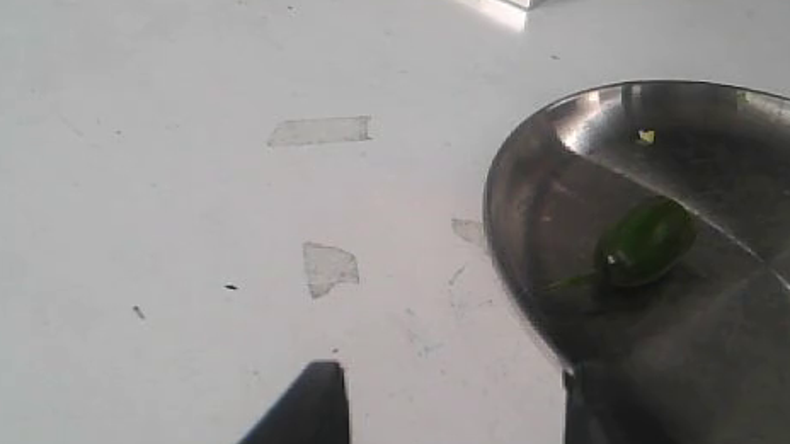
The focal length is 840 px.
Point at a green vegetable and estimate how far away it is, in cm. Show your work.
Pixel: (642, 245)
Edge pixels: (602, 234), (649, 281)
Apparent span = √((649 - 602)² + (281 - 234)²) = 66 px
Actual span ≈ 2.7 cm
Depth = focal length × actual span / apparent span = 840 × 2.7 / 66 = 34.4 cm
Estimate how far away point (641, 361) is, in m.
0.320
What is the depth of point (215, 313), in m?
0.308
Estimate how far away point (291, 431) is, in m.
0.094
